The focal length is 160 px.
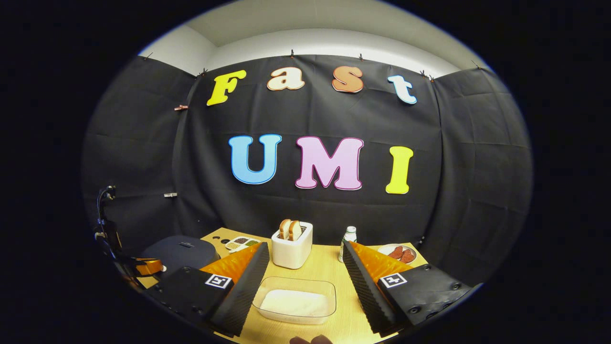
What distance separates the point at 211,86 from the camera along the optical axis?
745 millimetres

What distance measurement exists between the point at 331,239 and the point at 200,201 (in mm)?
844

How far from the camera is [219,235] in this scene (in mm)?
708

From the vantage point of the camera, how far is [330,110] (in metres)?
0.80

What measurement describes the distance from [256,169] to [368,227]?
0.75 metres

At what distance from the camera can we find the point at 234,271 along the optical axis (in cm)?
8.0

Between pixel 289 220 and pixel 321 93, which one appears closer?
pixel 289 220

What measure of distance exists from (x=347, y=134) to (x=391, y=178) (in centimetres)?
38.8

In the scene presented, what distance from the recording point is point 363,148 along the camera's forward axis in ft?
2.63

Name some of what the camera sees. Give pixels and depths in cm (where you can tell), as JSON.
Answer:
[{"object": "small sectioned dish", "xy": [241, 242], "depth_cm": 65.6}, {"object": "small bottle", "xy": [350, 238]}, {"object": "wooden table", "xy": [324, 267], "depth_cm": 54.3}, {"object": "rice cooker", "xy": [179, 251]}, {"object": "white toaster", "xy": [292, 246], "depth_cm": 49.6}]

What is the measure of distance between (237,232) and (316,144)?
73.2 cm

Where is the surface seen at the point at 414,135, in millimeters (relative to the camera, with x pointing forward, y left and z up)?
(773, -691, 292)

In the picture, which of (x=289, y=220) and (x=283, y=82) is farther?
(x=283, y=82)

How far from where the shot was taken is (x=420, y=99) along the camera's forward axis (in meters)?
0.75

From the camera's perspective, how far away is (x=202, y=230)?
30.74 inches

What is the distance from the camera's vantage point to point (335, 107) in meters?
0.80

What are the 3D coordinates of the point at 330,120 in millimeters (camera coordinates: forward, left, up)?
(800, -135, 351)
